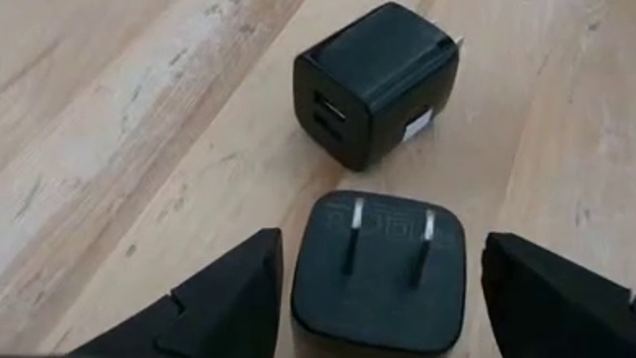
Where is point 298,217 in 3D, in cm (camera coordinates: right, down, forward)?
(-0.5, 1.1, 15.0)

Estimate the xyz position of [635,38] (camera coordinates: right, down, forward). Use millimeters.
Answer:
(122, -54, 199)

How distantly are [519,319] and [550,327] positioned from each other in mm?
10

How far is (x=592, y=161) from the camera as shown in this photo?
6.44 inches

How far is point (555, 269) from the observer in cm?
8.4

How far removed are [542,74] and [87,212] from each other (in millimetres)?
157

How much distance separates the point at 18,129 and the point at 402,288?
134mm

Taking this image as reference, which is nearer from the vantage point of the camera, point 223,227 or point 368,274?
point 368,274

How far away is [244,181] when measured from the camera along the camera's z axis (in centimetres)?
15.7

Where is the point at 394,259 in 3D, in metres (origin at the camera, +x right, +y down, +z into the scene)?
(0.015, 0.016, 0.104)

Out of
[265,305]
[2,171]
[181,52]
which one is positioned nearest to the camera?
[265,305]

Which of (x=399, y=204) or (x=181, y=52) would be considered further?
(x=181, y=52)

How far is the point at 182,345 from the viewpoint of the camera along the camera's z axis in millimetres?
61

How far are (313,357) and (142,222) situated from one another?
6.8 cm

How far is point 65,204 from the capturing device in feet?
0.497

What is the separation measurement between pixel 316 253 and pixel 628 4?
18.8cm

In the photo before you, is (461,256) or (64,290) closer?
(461,256)

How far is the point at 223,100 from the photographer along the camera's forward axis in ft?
0.578

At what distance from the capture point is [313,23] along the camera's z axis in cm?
20.0

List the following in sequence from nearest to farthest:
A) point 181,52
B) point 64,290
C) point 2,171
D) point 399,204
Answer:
point 399,204 → point 64,290 → point 2,171 → point 181,52

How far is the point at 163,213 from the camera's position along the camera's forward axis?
150 millimetres

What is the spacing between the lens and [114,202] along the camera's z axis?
5.99 inches
